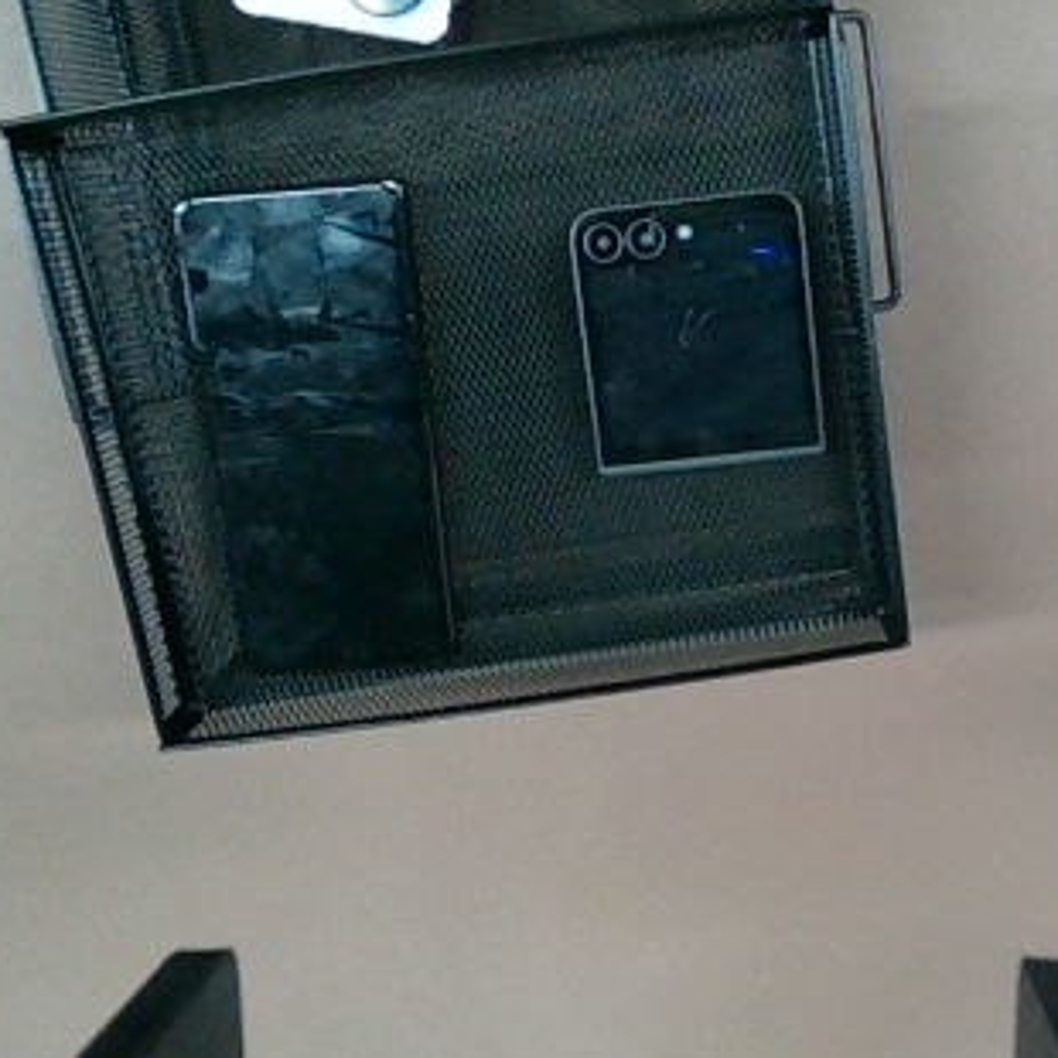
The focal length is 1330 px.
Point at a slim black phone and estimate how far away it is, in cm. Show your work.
Location: (298, 274)
Edge pixels: (288, 194), (345, 668)
Size in the image = sqrt((345 - 288)^2 + (668 - 194)^2) = 477 px
Real size ≈ 15.2 cm
Depth = focal length * real size / size in the image = 1330 * 15.2 / 477 = 42.4 cm
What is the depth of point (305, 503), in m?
0.422
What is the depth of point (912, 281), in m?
0.550
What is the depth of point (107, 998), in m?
0.616
